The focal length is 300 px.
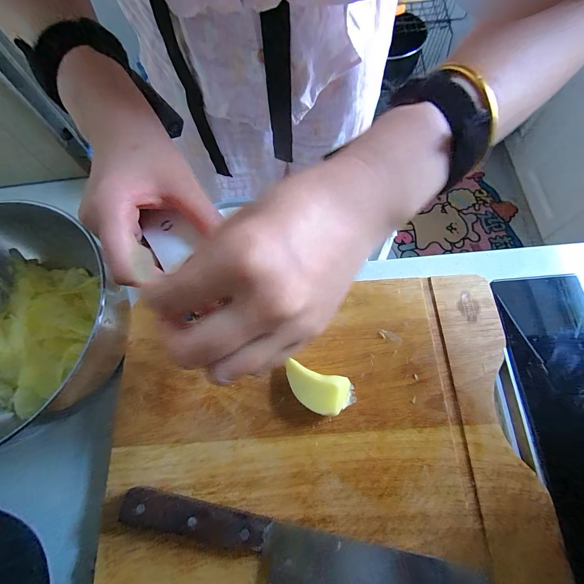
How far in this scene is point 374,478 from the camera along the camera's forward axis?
0.250 metres

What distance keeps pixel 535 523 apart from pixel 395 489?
112 mm

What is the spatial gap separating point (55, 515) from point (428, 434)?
0.348m

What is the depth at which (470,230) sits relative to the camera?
1246mm

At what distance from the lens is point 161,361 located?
302 millimetres

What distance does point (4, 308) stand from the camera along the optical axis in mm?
338

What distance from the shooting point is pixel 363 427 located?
265 mm

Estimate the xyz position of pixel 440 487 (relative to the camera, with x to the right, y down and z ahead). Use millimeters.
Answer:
(127, 168, 244)

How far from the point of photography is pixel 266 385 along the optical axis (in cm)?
28.6

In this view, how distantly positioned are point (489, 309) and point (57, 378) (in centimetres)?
43.3

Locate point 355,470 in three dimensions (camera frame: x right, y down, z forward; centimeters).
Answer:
(5.6, 15.7, 25.3)

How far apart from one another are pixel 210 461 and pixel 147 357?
0.120m

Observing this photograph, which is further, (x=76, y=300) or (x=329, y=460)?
(x=76, y=300)

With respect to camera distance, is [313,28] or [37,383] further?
[313,28]

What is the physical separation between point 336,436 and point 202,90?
1.529ft

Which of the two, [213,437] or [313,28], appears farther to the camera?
[313,28]

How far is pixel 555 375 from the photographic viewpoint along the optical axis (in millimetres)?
420

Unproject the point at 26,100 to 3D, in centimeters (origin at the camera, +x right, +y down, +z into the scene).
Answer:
(-98.0, -70.3, 117.1)

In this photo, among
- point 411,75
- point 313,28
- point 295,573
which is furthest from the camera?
point 411,75

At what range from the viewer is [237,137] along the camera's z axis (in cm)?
53.0

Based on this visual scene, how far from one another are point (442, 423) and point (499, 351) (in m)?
0.093

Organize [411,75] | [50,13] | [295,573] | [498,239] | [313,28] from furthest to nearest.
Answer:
1. [498,239]
2. [411,75]
3. [313,28]
4. [50,13]
5. [295,573]

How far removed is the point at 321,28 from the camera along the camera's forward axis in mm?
365
